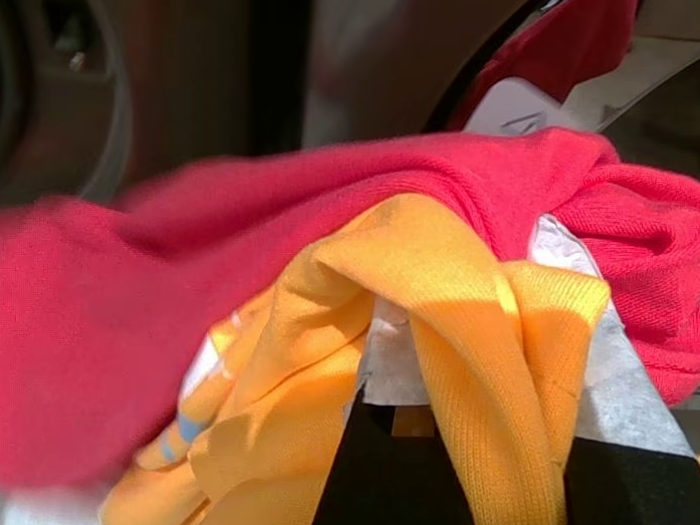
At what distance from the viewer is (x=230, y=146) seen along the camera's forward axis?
433mm

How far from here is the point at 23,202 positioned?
525 millimetres

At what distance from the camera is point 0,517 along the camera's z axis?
0.791m

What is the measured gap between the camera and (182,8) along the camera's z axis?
1.110 ft
